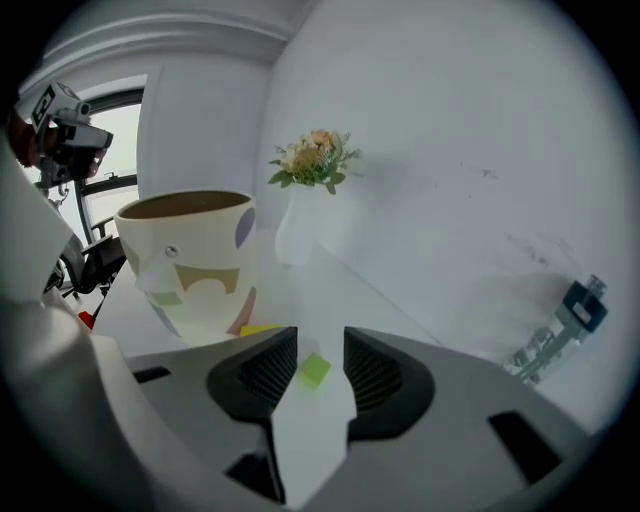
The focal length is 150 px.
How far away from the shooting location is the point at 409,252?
27.8 centimetres

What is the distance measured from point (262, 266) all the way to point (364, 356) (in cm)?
33.4

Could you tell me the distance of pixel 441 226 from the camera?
220mm

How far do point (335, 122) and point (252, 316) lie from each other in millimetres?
559

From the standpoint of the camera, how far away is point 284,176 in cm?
29.9

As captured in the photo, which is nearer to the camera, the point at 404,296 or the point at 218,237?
the point at 218,237

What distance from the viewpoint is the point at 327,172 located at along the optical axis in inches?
11.22

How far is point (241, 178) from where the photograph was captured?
1190 millimetres

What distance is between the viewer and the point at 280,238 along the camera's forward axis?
36.1 cm

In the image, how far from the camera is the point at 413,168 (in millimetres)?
241

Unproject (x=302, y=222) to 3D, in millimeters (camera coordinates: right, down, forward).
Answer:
(-42, -74, 342)

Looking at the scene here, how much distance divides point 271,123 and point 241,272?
1.13 meters

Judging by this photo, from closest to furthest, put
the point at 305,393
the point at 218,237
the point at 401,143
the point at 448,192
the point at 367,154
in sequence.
the point at 218,237
the point at 305,393
the point at 448,192
the point at 401,143
the point at 367,154

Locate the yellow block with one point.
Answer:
[259, 329]

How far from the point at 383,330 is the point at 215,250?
29.3cm

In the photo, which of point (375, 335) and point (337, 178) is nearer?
point (375, 335)

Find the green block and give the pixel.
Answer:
(314, 372)

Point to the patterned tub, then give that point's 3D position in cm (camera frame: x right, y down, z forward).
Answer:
(190, 261), at (-11.5, 0.6, 10.9)

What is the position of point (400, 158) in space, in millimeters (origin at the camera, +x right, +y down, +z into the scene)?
(163, -196, 257)

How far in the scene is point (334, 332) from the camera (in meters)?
0.24
